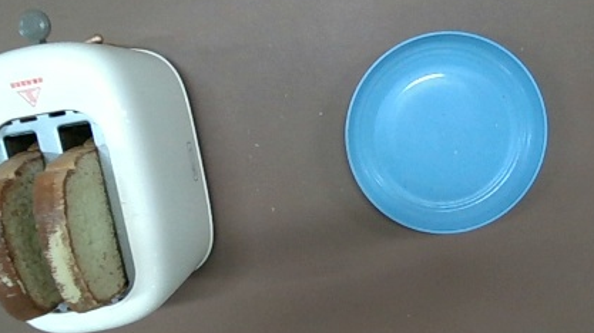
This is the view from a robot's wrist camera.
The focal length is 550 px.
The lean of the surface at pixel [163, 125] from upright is 1°.
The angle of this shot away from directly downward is 9°.
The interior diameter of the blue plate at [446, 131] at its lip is 19 centimetres.
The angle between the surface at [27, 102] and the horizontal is 7°.
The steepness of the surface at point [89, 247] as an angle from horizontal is 85°.
